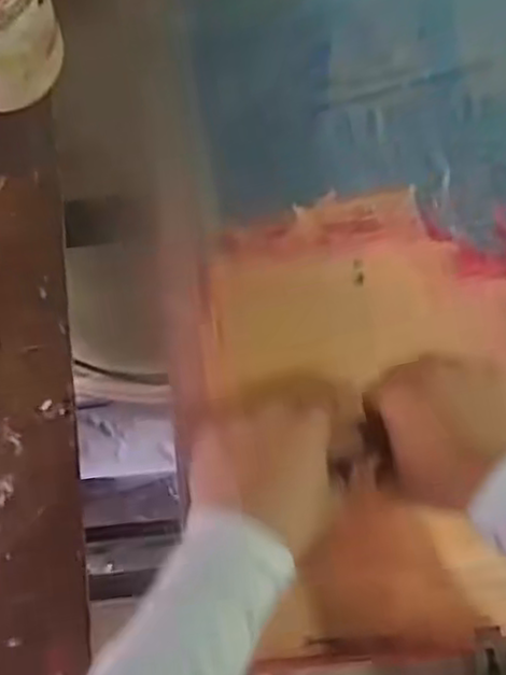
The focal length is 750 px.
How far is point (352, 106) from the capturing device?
681 millimetres

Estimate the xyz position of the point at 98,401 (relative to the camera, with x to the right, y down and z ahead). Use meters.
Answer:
(-0.247, 0.103, 1.184)

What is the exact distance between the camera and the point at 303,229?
65.1cm

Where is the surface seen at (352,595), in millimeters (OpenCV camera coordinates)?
(75, 195, 556)

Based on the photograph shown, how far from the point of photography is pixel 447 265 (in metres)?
0.637

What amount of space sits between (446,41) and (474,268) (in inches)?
8.20

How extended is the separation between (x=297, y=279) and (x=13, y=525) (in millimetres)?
308

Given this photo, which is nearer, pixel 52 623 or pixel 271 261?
pixel 52 623

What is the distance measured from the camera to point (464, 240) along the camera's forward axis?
0.645 meters

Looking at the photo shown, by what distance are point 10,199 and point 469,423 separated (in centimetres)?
43.1

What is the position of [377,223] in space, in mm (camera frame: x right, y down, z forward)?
(103, -93, 651)

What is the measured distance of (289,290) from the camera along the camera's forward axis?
639 millimetres

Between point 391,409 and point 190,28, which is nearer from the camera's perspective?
point 391,409

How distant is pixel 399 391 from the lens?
470 mm

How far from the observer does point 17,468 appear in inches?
23.41

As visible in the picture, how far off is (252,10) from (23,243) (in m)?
0.292

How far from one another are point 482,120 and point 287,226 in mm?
188

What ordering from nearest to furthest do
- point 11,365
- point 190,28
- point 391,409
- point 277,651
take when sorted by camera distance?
point 391,409 → point 277,651 → point 11,365 → point 190,28

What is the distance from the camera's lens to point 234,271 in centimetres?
63.6

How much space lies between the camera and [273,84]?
68.4 centimetres

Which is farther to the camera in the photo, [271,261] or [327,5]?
[327,5]

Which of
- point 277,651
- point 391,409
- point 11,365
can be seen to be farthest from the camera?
point 11,365

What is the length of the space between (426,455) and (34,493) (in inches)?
12.36
